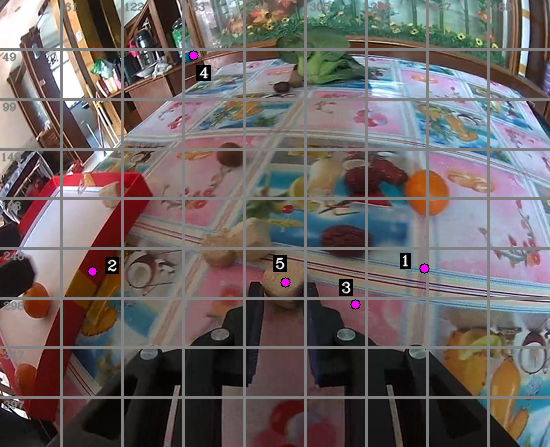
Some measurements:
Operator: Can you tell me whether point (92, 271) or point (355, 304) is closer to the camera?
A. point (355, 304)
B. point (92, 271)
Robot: A
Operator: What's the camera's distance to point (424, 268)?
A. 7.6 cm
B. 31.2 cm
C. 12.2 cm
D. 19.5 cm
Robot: C
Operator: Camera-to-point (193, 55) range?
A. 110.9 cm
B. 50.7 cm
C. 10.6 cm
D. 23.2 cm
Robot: A
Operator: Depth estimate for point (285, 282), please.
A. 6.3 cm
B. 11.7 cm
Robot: B
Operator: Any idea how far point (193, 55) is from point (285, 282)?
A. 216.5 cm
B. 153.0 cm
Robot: B
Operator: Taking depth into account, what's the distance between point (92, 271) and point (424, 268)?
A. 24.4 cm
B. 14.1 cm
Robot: A
